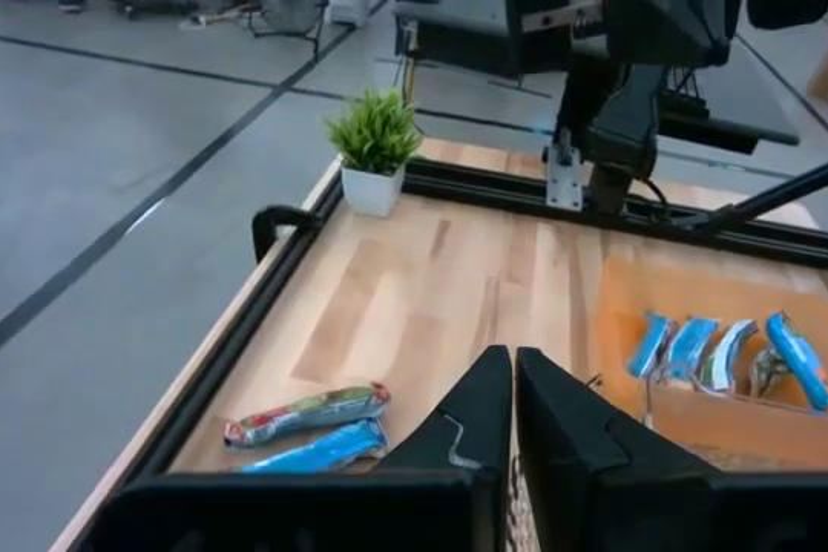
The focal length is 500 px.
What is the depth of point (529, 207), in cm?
69.9
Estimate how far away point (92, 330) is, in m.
1.464
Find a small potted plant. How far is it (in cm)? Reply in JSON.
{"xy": [376, 138], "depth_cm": 58.3}
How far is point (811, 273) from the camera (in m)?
0.683
